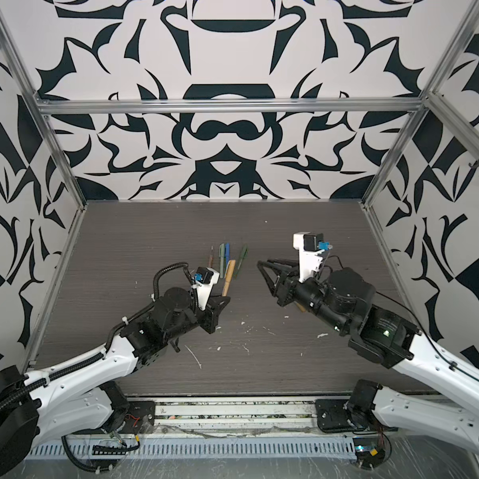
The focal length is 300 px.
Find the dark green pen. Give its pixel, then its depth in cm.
(242, 255), 106.5 cm
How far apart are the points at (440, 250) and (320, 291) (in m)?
0.59
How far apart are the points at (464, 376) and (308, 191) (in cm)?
91.7
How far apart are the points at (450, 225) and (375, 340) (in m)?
0.60
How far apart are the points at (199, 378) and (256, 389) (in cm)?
15.3
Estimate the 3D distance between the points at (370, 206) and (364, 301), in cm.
98.2
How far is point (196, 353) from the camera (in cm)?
85.8
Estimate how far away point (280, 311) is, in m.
0.94
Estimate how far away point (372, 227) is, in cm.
121.3
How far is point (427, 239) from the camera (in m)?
0.95
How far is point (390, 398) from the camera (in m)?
0.62
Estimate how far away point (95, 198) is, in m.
1.29
